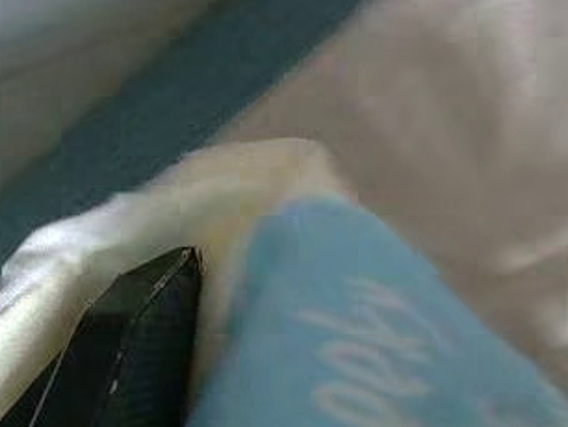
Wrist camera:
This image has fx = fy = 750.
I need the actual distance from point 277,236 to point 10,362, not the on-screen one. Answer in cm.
3.9 cm.
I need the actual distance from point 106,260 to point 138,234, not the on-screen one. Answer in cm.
0.6 cm.
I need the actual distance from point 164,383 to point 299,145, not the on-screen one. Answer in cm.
5.2 cm.
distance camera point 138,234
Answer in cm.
11.7 cm.
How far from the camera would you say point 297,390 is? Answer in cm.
9.4 cm.
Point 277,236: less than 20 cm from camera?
Yes.
